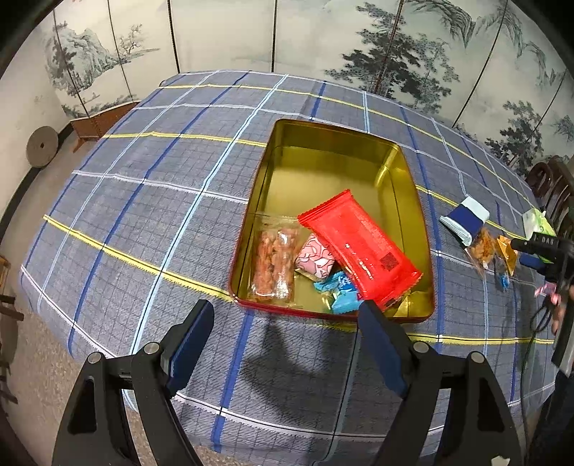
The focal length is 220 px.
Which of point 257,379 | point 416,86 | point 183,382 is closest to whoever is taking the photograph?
point 183,382

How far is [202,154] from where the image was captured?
0.941 feet

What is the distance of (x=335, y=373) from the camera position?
17.2cm

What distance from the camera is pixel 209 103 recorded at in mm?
364

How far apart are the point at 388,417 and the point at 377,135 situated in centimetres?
42.1

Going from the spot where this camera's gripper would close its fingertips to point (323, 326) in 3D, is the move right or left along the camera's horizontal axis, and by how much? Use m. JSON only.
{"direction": "right", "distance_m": 0.035}

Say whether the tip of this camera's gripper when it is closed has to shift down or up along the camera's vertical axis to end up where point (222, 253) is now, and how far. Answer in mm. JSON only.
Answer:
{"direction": "up", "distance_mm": 25}

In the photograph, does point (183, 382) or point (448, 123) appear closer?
point (183, 382)

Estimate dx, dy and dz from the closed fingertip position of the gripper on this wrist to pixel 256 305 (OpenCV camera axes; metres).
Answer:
(-0.021, 0.010, 0.022)

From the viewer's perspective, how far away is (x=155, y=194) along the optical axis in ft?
0.818

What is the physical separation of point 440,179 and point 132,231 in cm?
47.5

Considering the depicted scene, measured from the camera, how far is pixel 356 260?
0.173 metres

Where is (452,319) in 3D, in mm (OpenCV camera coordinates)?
(198, 91, 196)

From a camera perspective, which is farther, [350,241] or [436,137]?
[436,137]

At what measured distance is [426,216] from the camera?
0.861ft

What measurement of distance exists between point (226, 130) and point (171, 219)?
18.1 cm

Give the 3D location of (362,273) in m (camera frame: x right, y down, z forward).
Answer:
(0.061, 0.024, 0.167)

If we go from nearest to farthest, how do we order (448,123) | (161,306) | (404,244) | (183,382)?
(183,382)
(161,306)
(404,244)
(448,123)

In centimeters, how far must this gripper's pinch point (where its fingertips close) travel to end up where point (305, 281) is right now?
8.2

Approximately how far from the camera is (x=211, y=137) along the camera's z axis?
307mm

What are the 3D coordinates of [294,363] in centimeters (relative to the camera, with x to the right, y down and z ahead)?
(0.7, 10.6, 17.5)

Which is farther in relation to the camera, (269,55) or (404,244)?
(269,55)

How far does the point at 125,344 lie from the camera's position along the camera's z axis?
6.42 inches

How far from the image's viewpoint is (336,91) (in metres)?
0.426

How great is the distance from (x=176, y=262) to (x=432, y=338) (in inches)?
11.32

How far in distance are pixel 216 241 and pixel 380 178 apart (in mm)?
235

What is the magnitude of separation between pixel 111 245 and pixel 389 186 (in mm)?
378
